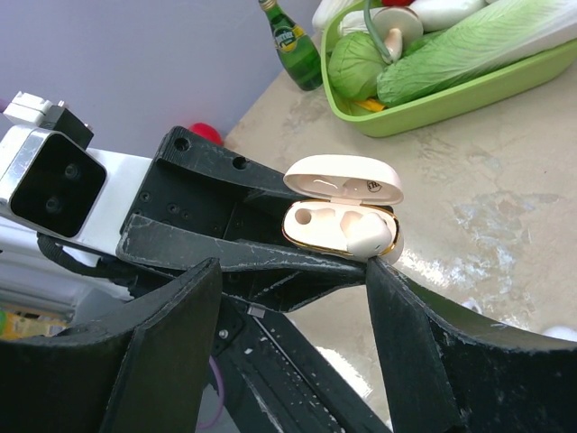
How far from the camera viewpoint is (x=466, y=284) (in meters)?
0.424

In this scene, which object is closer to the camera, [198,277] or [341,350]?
[198,277]

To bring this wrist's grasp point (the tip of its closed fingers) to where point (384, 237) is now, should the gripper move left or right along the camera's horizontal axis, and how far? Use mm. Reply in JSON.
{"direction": "right", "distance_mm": 37}

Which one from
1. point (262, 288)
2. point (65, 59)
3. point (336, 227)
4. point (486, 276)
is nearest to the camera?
point (336, 227)

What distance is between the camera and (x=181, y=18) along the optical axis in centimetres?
62.6

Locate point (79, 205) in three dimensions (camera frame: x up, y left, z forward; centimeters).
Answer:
(0.8, 10.8, 17.6)

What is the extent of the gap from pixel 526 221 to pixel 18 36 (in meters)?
0.736

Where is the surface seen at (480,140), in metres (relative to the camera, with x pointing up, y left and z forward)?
(0.114, -0.257, 0.491)

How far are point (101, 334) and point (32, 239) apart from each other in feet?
0.944

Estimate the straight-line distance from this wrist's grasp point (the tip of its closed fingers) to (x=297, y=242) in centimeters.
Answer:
1.3

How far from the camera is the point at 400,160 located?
1.761ft

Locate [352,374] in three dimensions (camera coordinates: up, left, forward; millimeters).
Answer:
(-191, -72, 443)

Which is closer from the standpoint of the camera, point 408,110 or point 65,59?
point 408,110

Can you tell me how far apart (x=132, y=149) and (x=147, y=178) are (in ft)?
1.878

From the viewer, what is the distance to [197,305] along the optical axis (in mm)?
112

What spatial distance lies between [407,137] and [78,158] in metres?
0.480

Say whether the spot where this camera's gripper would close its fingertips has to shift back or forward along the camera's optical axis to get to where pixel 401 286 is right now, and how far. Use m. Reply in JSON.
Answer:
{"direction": "back", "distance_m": 0.044}

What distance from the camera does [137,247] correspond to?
6.50 inches

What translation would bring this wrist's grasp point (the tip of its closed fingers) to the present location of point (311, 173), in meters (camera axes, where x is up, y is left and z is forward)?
(0.038, -0.008, 0.000)

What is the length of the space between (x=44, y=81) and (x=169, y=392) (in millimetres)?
649

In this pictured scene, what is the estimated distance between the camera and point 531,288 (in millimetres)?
391

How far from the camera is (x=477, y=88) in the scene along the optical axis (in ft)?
1.482

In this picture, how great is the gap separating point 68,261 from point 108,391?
0.698 ft

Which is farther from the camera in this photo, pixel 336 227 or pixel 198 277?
pixel 336 227

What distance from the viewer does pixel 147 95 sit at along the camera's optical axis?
65.6cm

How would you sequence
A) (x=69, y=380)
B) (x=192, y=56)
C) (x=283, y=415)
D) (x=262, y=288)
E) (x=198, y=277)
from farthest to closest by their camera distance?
(x=192, y=56) → (x=283, y=415) → (x=262, y=288) → (x=198, y=277) → (x=69, y=380)

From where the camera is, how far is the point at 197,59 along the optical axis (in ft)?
2.223
